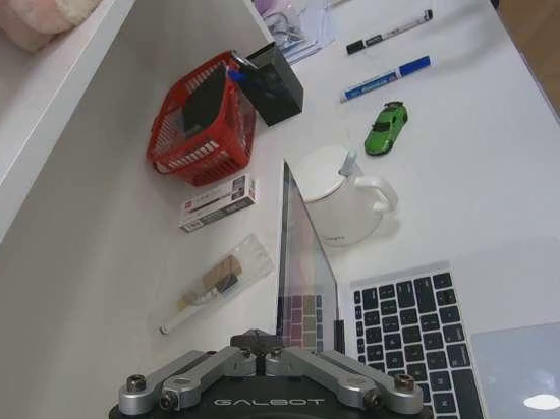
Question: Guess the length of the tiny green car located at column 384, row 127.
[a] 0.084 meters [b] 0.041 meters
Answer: a

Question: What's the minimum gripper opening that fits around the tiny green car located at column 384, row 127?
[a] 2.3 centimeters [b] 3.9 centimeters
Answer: b

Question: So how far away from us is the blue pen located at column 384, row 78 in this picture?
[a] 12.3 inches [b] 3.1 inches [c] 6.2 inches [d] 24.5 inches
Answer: d

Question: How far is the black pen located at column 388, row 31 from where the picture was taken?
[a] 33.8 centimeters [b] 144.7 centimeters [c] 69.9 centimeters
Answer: c

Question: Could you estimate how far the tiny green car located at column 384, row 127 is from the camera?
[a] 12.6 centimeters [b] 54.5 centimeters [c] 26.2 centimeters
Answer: b

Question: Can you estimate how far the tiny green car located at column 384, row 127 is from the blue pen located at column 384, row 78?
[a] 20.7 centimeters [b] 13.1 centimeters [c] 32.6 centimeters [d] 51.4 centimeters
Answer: b

